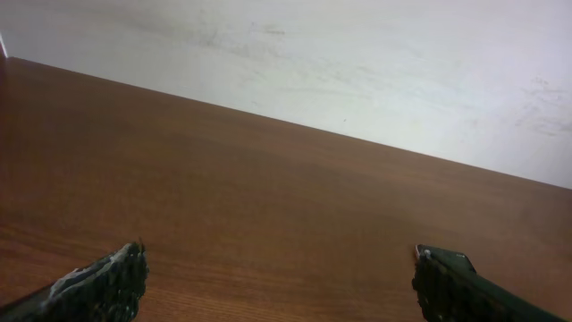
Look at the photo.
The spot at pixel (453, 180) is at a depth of fifty-seven centimetres.
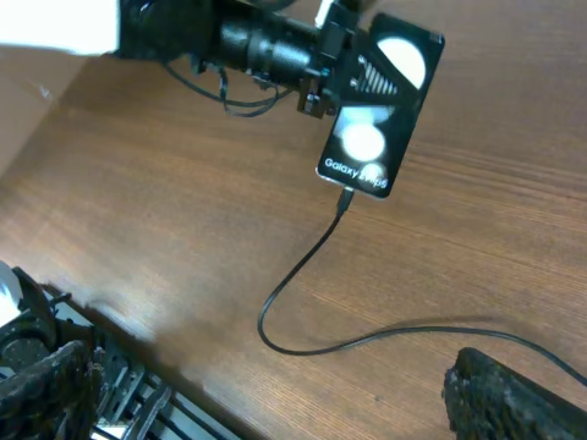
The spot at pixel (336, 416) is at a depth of thirty-six centimetres.
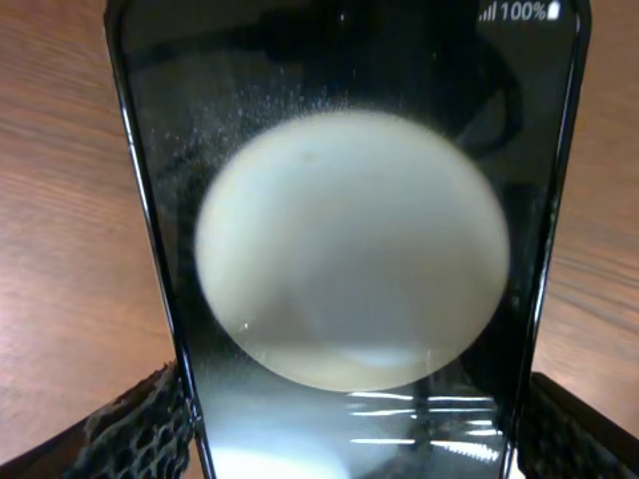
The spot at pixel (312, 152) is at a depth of eight centimetres.
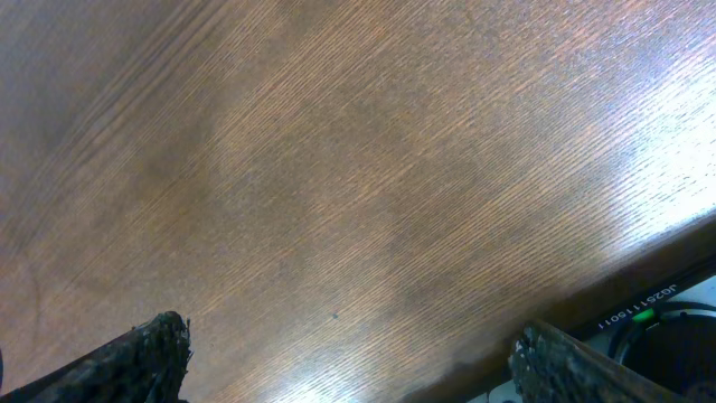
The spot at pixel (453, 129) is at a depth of twenty-four centimetres.
